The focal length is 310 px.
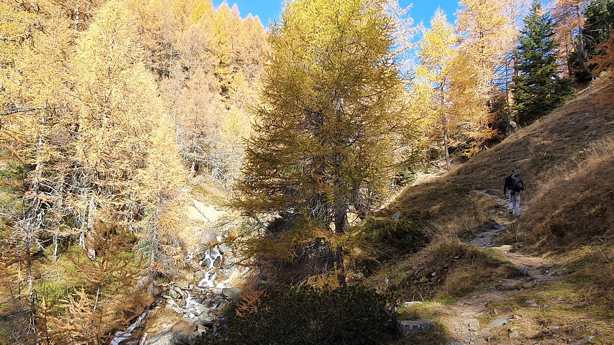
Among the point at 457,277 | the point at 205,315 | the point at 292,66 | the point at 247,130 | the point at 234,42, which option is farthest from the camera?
the point at 234,42

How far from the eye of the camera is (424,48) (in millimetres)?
17075

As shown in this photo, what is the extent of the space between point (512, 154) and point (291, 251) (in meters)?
14.6

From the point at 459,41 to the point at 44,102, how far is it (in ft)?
75.1

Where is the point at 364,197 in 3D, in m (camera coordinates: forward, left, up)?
(7.70, -1.42, -0.61)

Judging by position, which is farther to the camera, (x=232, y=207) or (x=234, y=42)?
(x=234, y=42)

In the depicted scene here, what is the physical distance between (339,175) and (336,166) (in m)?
0.32

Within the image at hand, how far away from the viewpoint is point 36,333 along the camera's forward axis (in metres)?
7.00

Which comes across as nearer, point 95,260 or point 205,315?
point 95,260

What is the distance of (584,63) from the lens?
69.7ft

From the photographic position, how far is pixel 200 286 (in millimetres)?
15177

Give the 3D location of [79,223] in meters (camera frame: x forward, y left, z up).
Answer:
(13.85, 10.53, -2.34)

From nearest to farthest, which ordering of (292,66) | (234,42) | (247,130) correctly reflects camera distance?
1. (292,66)
2. (247,130)
3. (234,42)

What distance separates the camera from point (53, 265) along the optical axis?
36.7 feet

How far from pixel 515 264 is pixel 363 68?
5299mm

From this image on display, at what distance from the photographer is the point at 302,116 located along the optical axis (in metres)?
7.92

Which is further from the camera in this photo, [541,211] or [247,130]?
[247,130]

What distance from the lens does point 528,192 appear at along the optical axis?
1198cm

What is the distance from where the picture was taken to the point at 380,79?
7.46 m

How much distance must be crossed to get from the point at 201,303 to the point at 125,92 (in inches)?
399

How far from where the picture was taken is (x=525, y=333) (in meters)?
3.94

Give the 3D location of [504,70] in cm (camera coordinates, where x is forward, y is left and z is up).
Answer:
(2453, -1549, 810)

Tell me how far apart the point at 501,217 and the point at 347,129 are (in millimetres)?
6962
